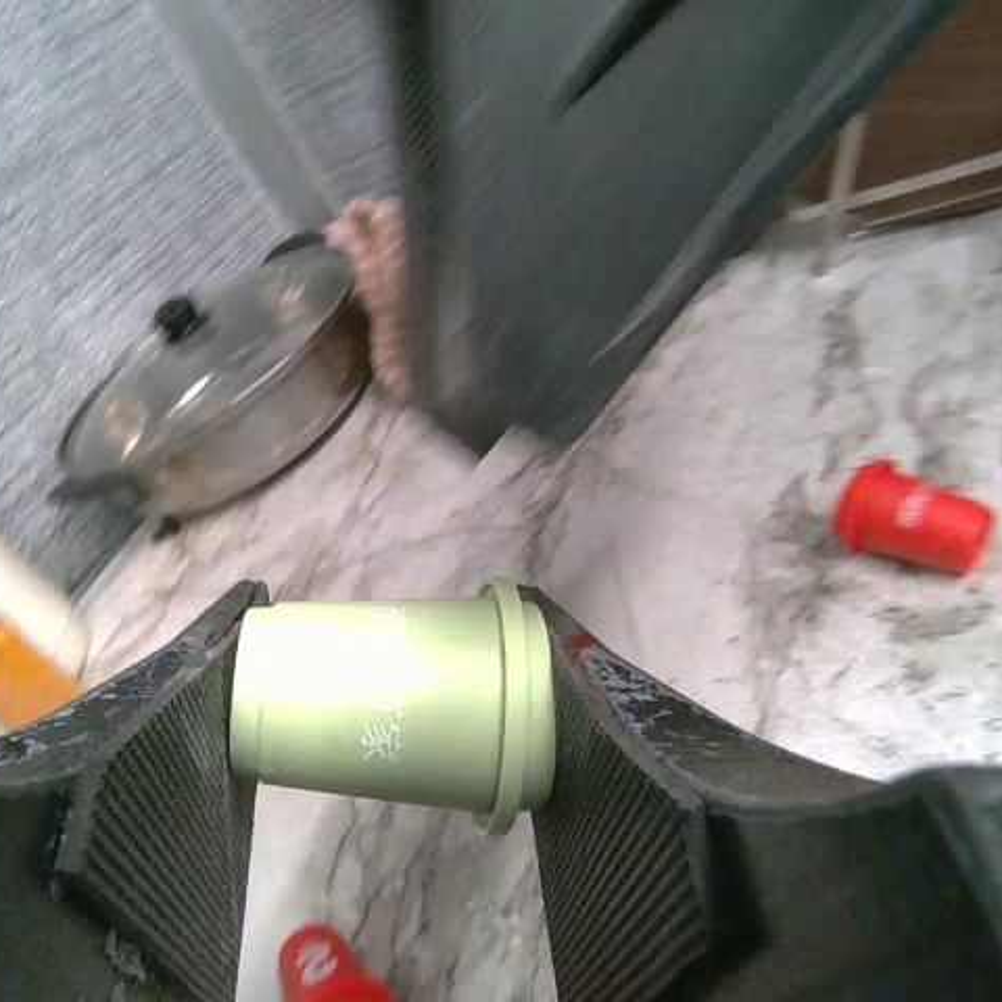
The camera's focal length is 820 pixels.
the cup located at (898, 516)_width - 2.7 centimeters
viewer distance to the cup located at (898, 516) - 28.2 centimeters
